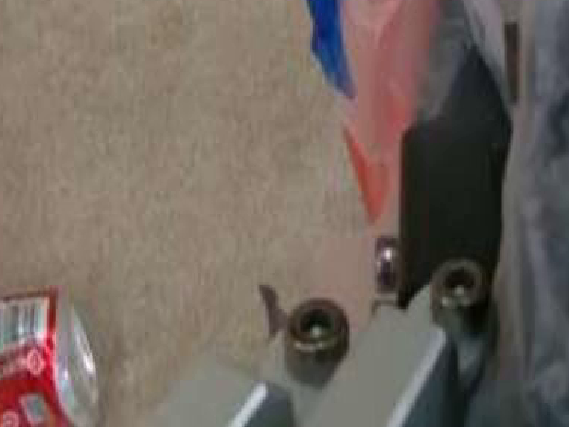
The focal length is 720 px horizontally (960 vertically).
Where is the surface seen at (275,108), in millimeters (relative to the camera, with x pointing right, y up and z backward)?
(-4, 50, -465)

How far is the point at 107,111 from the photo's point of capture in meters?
0.459

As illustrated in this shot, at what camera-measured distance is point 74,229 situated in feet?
1.492

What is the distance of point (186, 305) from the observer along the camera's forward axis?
1.496 feet

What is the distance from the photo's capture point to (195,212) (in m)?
0.459

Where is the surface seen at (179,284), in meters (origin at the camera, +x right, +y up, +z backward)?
(-0.060, -0.031, -0.456)

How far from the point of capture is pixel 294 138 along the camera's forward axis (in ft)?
1.524

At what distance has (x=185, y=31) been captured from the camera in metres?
0.464

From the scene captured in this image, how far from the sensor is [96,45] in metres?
0.460

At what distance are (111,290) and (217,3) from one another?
14.4cm

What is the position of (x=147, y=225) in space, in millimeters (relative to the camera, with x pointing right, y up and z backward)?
(-79, -4, -457)

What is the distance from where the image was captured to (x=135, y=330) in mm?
454

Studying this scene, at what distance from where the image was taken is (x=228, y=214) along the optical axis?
0.460 m
